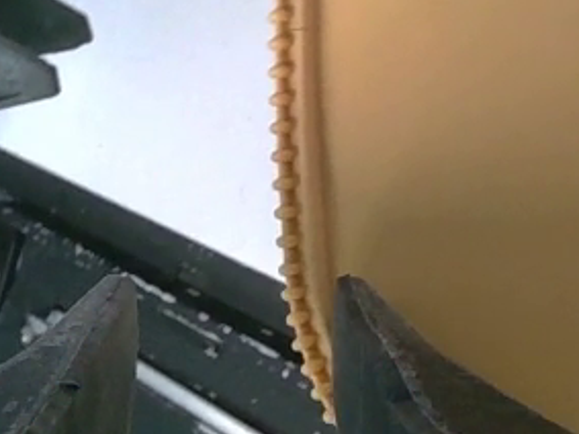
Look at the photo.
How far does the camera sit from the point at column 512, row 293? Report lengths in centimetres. 14.8 cm
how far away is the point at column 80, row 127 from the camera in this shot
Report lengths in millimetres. 595 mm
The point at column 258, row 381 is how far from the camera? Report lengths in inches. 20.3 in
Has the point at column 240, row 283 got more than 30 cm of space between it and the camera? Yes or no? yes
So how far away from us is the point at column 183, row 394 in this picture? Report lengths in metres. 0.545 m
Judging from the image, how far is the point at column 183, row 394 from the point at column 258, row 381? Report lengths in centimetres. 5.7 cm
